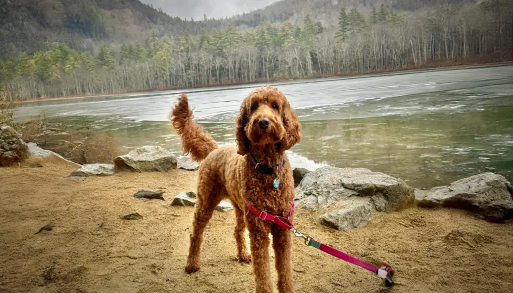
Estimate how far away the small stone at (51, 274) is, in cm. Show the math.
Edges: (43, 280), (59, 269)
Real size: about 16.8 cm
Size in the image = sqrt((59 - 43)^2 + (280 - 269)^2) = 19 px
Focal length: about 300 px
Depth = focal length * real size / size in the image = 300 * 16.8 / 19 = 265.3 cm
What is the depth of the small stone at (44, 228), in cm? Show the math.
Edges: (36, 231), (53, 228)
Real size: about 20.2 cm
Size in the image = sqrt((53 - 36)^2 + (231 - 228)^2) = 17 px
Depth = focal length * real size / size in the image = 300 * 20.2 / 17 = 356.5 cm
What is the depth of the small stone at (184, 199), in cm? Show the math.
Edges: (172, 200), (195, 200)
Real size: about 35.2 cm
Size in the image = 195 - 172 = 23 px
Depth = focal length * real size / size in the image = 300 * 35.2 / 23 = 459.1 cm
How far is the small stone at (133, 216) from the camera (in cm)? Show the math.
Edges: (121, 218), (142, 216)
Real size: about 29.0 cm
Size in the image = sqrt((142 - 121)^2 + (218 - 216)^2) = 21 px
Depth = focal length * real size / size in the image = 300 * 29.0 / 21 = 414.3 cm
